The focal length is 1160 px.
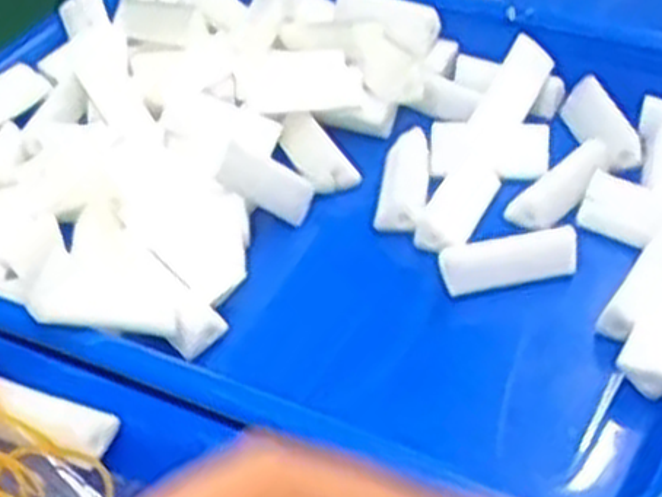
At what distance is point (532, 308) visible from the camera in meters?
0.411

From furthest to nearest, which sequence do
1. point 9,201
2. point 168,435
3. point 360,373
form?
point 9,201 > point 360,373 > point 168,435

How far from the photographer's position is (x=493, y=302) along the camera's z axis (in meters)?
0.416

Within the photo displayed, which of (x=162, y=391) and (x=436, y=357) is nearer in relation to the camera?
(x=162, y=391)

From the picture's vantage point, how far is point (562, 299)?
40.9 centimetres

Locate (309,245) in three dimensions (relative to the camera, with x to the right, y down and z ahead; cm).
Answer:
(-0.8, -0.1, 44.4)

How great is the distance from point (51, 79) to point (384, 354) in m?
0.204

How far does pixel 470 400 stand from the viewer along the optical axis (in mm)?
386

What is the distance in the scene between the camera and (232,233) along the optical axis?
0.423 m

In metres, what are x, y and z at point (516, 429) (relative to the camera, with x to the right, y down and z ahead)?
(0.060, 0.058, 0.371)

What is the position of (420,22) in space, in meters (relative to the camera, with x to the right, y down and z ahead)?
(0.039, -0.097, 0.504)

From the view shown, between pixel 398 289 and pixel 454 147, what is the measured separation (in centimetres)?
6.5

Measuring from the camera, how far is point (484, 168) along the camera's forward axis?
45.3cm

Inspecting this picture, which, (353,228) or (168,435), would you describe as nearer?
(168,435)

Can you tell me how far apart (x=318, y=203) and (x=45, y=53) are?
0.515 feet

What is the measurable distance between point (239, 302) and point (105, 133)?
10.3cm

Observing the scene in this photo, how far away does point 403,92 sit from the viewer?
0.473m

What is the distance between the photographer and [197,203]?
425mm

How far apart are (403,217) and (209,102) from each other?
97 millimetres

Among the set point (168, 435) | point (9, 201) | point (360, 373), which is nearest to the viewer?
point (168, 435)

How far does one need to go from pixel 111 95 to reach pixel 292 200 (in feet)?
0.334

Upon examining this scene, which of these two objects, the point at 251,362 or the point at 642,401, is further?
the point at 251,362

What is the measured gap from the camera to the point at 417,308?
42.4 cm
